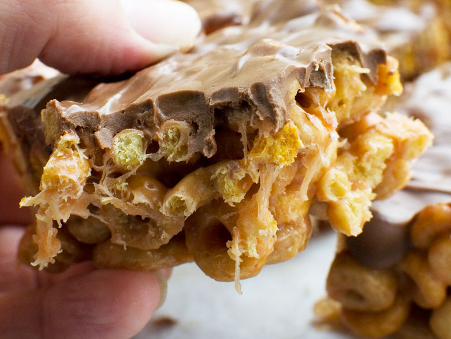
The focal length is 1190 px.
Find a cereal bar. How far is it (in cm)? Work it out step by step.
Location: (221, 147)
Edge pixels: (25, 201), (399, 88)
Size in pixels = sqrt((399 - 25)^2 + (201 - 88)^2) = 391 px
True size: about 5.9 cm
Distance from the camera = focal length * true size / size in pixels = 1190 * 5.9 / 391 = 18.0 cm
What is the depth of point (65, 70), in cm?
20.3
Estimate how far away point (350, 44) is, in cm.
18.2
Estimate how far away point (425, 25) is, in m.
0.261
